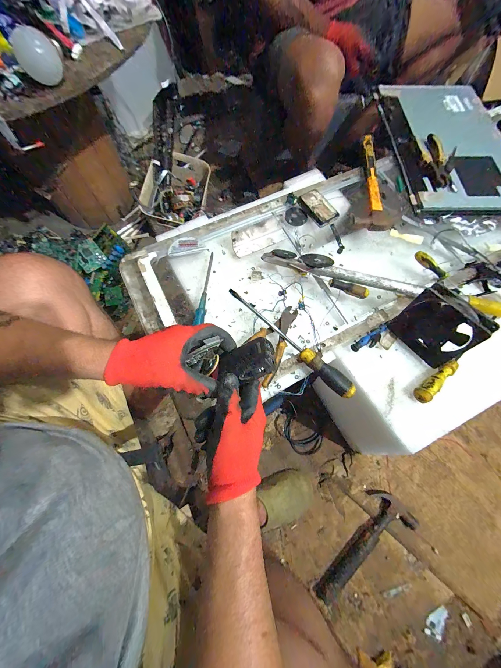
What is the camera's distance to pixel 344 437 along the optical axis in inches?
25.13

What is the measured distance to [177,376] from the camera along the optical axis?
0.931 ft

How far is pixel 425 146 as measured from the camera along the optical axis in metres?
0.626

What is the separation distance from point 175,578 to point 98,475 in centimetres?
18.6

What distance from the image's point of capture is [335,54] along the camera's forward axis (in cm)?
52.1

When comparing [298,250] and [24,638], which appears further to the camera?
[298,250]

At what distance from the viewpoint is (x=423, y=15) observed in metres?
0.723

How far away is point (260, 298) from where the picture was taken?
501mm

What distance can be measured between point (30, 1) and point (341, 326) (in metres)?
0.808

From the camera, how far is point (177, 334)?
0.296 m

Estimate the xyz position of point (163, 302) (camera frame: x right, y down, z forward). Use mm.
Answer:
(-185, -67, 489)

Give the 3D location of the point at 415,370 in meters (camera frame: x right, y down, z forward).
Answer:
(0.329, 0.073, 0.462)

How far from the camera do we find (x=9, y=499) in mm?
206

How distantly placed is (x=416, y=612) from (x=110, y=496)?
2.627 feet

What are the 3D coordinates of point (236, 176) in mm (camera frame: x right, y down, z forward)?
(-62, -703, 1032)

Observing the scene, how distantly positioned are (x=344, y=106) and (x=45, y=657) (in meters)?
1.411

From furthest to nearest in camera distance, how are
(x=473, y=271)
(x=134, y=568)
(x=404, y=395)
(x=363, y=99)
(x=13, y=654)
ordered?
1. (x=363, y=99)
2. (x=473, y=271)
3. (x=404, y=395)
4. (x=134, y=568)
5. (x=13, y=654)

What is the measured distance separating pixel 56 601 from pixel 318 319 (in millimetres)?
486

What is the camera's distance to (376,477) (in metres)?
0.642

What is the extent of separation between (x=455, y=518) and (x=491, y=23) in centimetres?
146.1

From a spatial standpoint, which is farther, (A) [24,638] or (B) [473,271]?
(B) [473,271]

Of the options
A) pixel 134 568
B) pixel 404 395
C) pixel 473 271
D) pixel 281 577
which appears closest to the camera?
pixel 134 568
